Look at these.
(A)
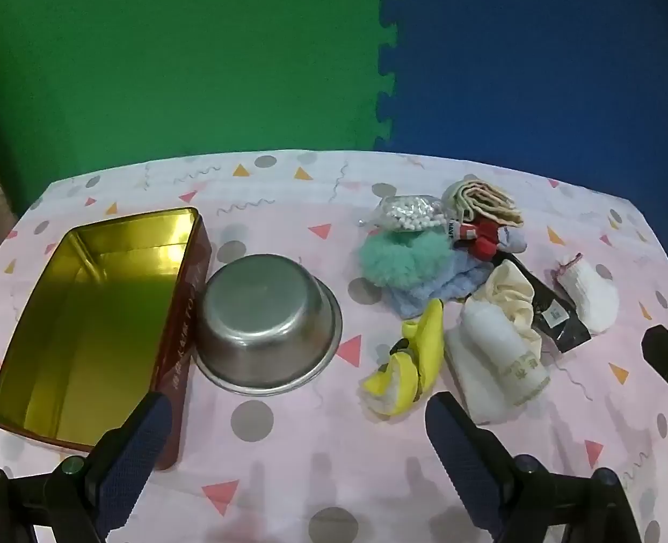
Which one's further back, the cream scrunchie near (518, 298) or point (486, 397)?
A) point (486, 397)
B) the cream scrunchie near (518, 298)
B)
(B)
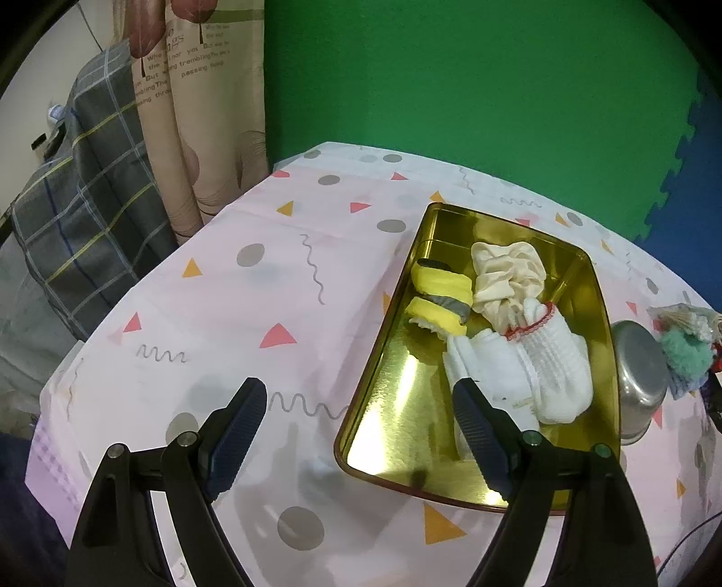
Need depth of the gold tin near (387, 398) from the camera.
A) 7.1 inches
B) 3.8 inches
A)
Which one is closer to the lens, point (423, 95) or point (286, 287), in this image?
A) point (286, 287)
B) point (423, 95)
A)
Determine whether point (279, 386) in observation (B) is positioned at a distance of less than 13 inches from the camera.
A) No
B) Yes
B)
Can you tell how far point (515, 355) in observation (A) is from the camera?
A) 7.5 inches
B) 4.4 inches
A)
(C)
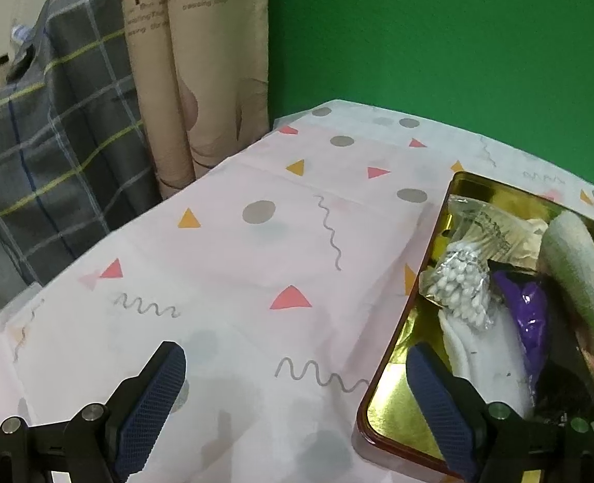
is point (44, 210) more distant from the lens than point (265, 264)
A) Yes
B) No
A)
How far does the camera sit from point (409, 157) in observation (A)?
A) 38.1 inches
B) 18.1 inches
B)
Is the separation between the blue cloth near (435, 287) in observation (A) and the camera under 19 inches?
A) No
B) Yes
B)
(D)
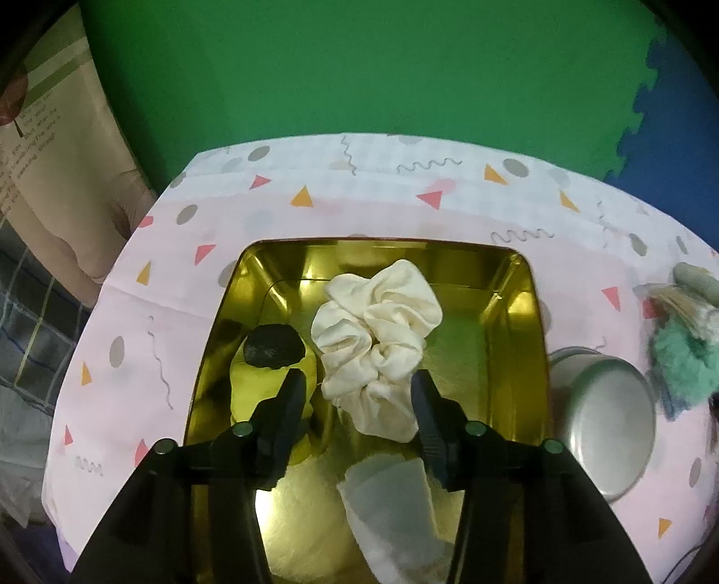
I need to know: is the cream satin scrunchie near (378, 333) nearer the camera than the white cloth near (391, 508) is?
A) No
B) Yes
A)
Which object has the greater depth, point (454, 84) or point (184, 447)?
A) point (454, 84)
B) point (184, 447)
A)
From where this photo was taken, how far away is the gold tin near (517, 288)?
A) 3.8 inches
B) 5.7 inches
B)
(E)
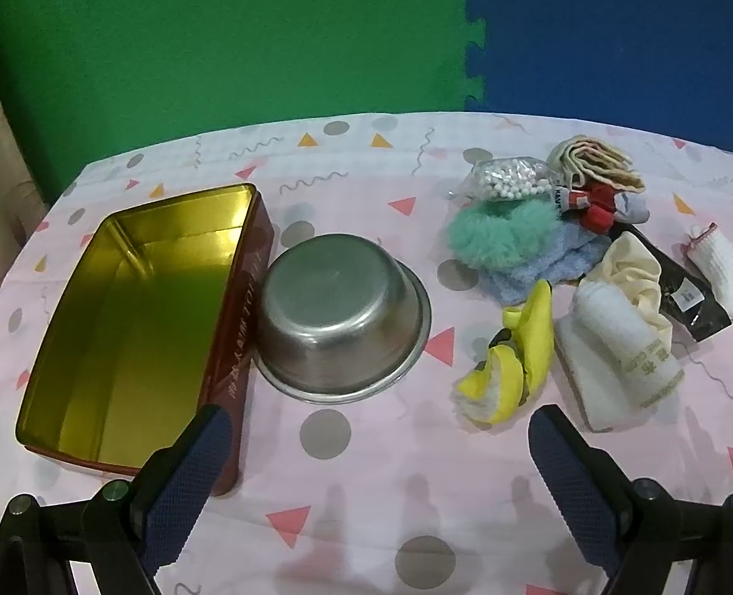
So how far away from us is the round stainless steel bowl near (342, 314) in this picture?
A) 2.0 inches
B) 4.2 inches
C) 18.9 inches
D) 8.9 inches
D)
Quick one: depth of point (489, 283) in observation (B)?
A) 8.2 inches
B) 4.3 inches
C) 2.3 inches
A)
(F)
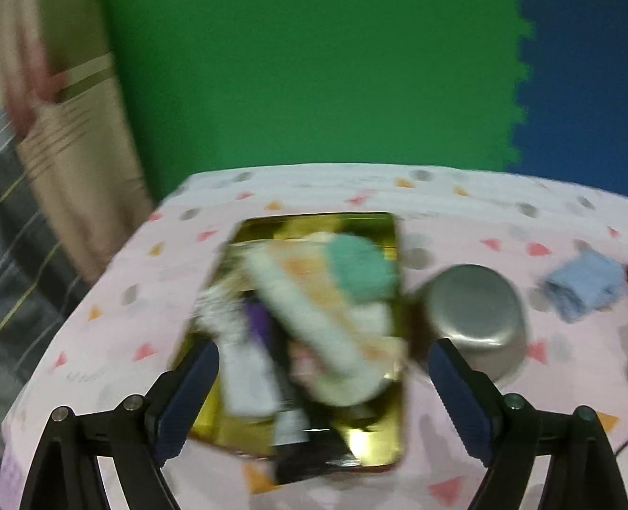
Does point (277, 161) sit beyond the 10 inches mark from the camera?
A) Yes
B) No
A)
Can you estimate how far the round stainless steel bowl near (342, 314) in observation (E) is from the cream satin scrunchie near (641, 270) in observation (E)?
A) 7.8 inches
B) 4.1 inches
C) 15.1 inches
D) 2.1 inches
A)
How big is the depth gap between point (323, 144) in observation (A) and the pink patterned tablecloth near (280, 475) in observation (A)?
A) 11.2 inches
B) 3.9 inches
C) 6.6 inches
A)
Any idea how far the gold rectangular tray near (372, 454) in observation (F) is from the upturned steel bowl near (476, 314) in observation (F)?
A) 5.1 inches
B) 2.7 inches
A)
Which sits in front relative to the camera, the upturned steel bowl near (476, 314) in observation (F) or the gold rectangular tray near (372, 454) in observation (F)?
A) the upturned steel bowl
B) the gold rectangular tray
B)
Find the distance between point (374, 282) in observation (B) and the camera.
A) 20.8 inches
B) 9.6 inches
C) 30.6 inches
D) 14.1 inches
B)
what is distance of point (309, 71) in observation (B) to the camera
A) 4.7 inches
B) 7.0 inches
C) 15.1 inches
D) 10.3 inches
C)
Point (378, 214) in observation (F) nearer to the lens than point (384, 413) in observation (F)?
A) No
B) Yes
A)
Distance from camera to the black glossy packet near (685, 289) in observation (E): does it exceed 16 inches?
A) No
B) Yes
A)
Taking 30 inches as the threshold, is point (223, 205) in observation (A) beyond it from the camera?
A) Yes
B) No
B)
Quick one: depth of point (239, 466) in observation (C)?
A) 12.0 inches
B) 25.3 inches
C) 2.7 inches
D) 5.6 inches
D)
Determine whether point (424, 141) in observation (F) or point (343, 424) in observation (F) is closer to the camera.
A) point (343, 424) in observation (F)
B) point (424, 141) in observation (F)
A)
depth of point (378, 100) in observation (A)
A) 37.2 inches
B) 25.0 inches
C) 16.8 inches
C)
